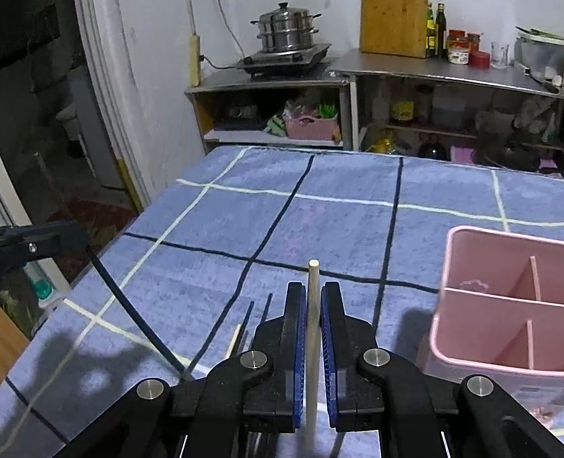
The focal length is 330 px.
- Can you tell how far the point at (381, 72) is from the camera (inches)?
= 42.0
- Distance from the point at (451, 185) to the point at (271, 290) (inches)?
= 13.0
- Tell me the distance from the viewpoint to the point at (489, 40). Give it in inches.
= 44.5
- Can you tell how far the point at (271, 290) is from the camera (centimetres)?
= 38.2
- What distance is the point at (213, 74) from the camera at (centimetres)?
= 146.5
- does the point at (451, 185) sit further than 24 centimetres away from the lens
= yep
